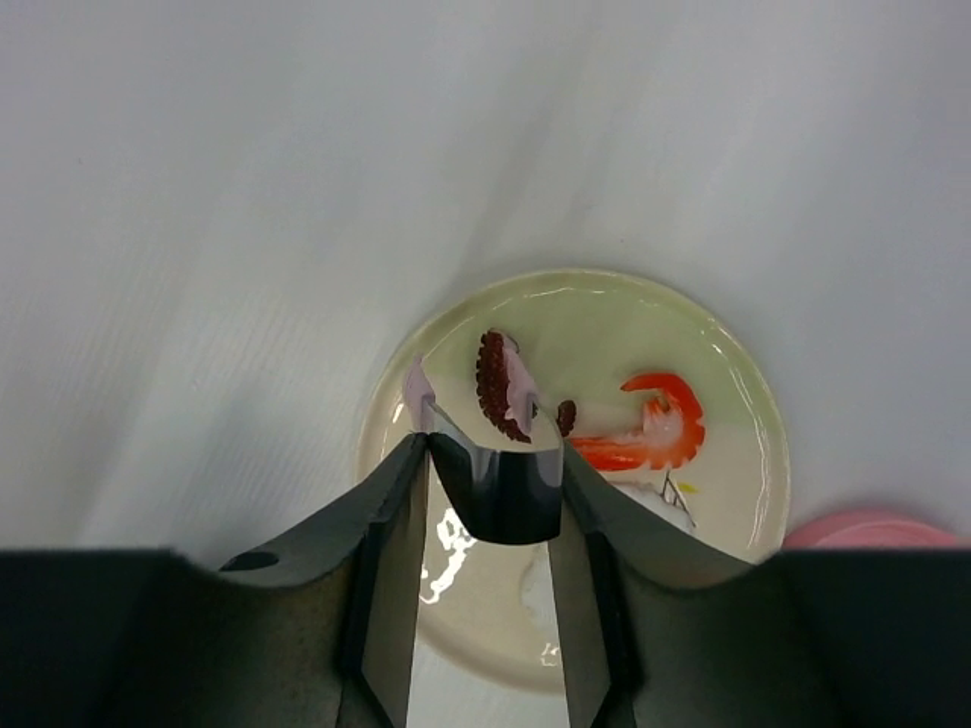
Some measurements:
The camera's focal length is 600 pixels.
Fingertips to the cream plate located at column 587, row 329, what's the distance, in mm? 147
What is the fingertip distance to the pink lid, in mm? 238
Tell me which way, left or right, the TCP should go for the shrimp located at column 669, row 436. right
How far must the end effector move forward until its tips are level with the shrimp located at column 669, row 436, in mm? 75
